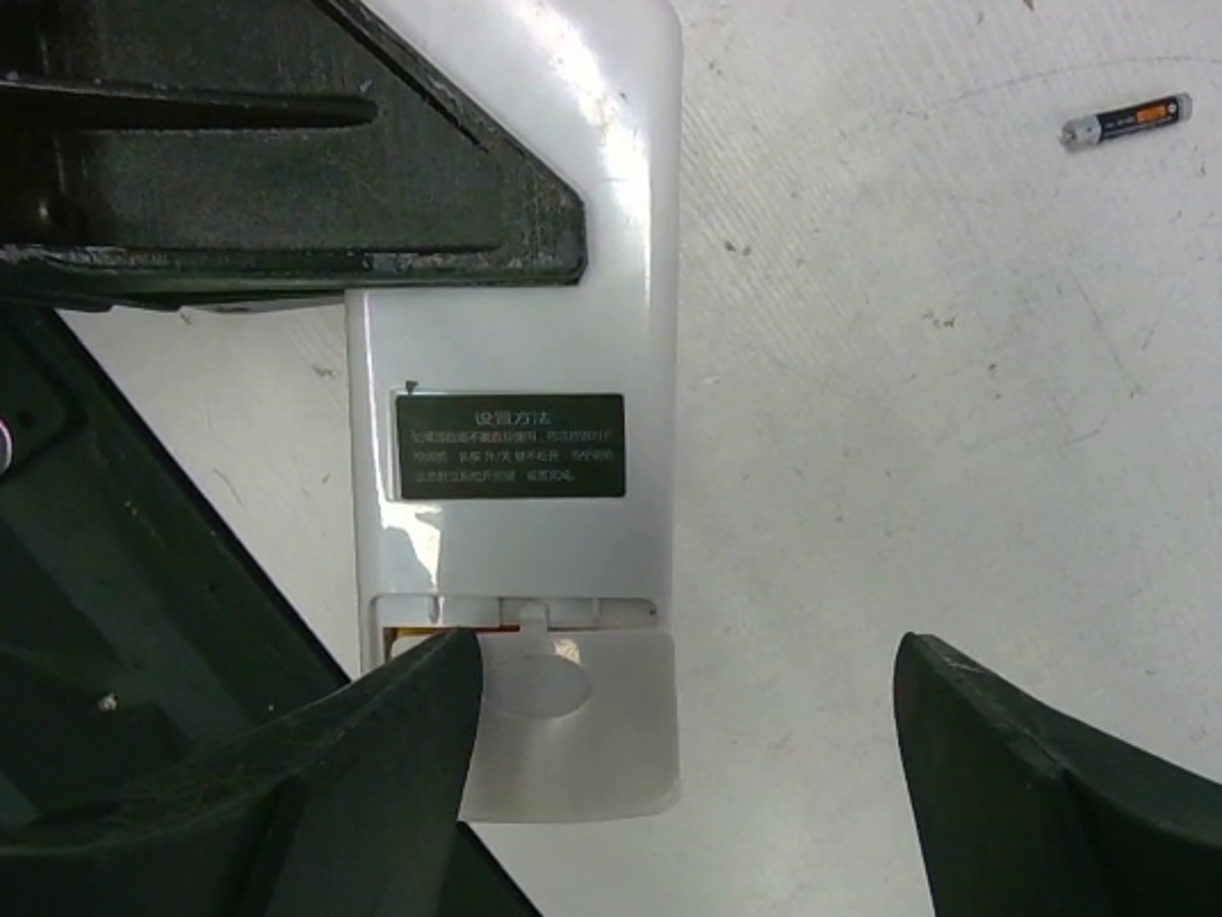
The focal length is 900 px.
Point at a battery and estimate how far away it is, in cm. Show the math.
Pixel: (1088, 131)
Edge pixels: (1064, 136), (1190, 106)
Size in the image = √((1190 - 1064)² + (136 - 106)²) = 130 px
Physical size ≈ 4.4 cm
Depth = focal length × physical size / size in the image = 900 × 4.4 / 130 = 30.5 cm
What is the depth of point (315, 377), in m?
0.327
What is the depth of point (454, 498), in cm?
13.9
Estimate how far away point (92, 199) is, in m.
0.113
